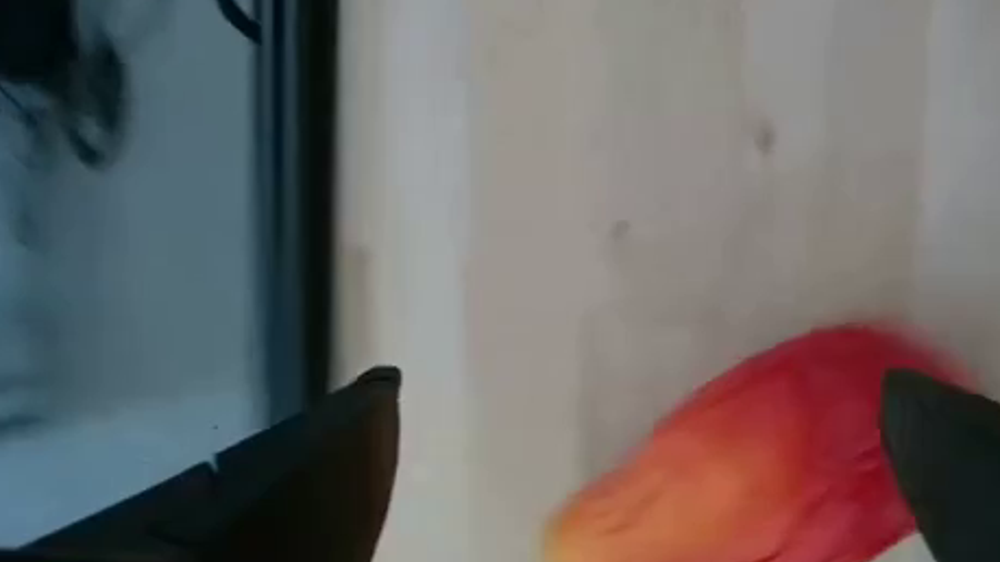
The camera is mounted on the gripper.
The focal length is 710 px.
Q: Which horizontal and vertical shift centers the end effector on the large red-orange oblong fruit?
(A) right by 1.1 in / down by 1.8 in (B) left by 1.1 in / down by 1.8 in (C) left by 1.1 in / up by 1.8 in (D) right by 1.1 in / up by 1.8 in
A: (A) right by 1.1 in / down by 1.8 in
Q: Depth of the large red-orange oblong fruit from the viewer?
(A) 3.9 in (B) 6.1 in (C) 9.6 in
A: (B) 6.1 in
